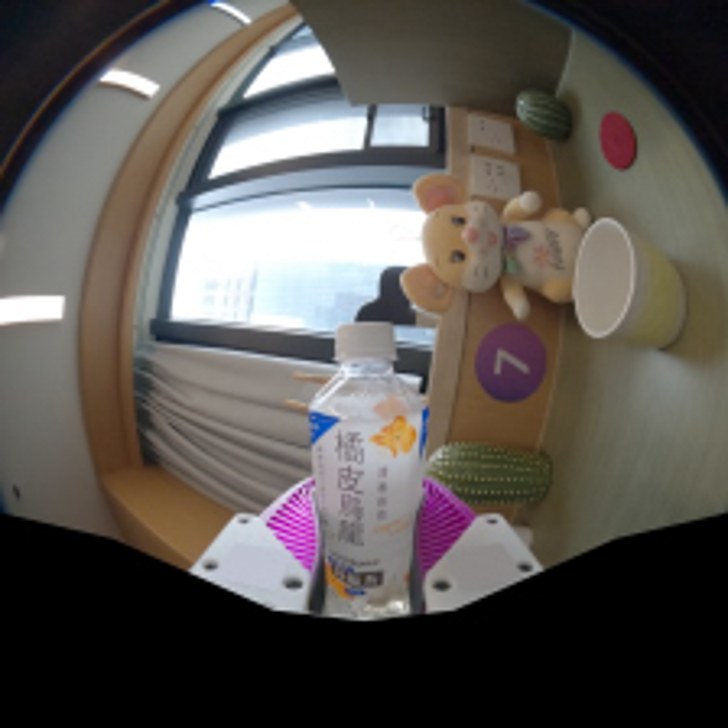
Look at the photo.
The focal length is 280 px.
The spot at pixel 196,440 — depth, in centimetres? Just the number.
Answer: 94.5
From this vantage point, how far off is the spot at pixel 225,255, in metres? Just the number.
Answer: 1.239
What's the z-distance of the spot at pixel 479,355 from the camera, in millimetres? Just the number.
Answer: 393
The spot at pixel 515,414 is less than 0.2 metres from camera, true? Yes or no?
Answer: No
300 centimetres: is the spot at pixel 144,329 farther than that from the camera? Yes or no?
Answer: No
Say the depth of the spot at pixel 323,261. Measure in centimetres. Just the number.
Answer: 113.1
